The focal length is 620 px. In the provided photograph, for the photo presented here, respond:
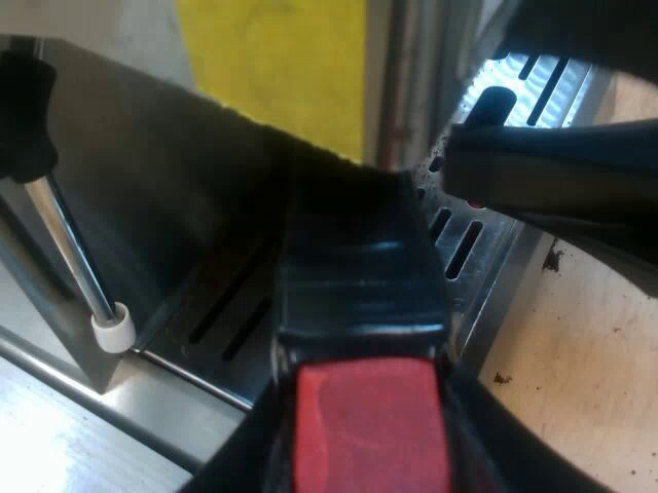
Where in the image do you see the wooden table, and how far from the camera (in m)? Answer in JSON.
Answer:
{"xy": [577, 359], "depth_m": 0.314}

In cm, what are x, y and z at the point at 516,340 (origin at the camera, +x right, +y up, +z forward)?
(9.1, -4.0, 31.9)

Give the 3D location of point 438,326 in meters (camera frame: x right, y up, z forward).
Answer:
(0.015, -0.010, 0.095)

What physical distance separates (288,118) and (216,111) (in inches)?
6.46

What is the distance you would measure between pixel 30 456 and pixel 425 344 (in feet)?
0.64

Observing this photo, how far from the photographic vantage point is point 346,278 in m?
0.10

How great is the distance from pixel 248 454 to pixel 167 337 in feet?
0.58

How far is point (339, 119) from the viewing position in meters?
0.07

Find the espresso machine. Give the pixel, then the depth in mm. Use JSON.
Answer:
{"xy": [154, 175], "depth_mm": 215}

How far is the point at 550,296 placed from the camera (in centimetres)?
33.5

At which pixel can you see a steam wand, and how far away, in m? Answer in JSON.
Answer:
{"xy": [72, 247], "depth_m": 0.180}

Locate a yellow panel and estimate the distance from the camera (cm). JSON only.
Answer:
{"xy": [278, 62], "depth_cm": 7.3}

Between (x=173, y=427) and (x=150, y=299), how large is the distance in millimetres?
50

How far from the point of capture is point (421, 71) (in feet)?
0.23

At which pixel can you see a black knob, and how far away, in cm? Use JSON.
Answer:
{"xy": [21, 113], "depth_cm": 13.8}

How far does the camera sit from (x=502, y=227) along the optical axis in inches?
11.31

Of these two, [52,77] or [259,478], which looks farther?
[52,77]

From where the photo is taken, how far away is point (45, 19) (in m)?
0.09

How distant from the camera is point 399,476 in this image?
0.283 feet

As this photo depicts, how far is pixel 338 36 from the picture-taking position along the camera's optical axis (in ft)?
0.22

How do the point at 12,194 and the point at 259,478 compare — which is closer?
the point at 259,478

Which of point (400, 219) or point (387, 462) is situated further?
point (400, 219)
